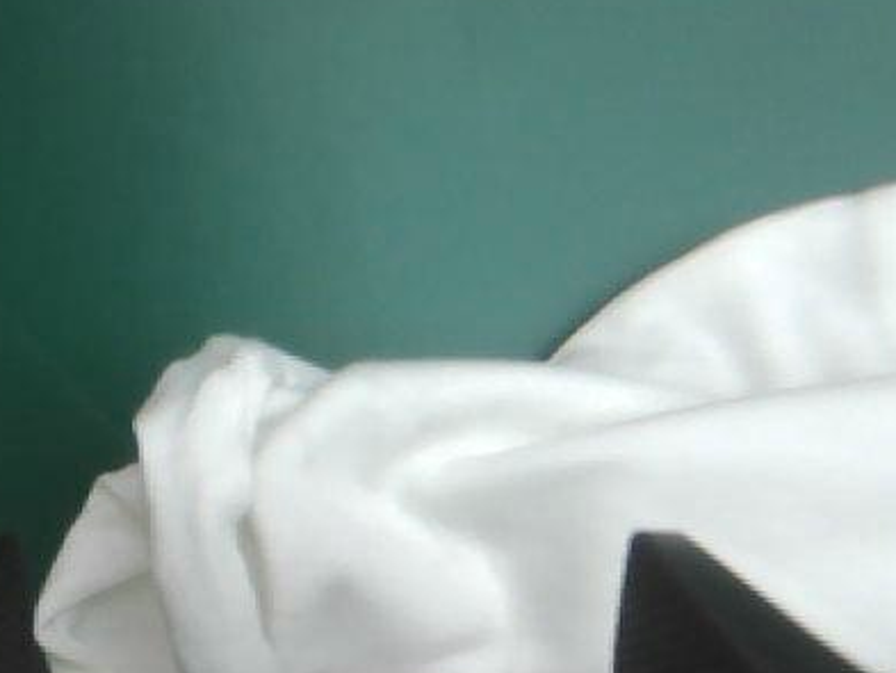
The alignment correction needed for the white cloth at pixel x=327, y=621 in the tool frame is 0.0 cm left and 4.9 cm down.
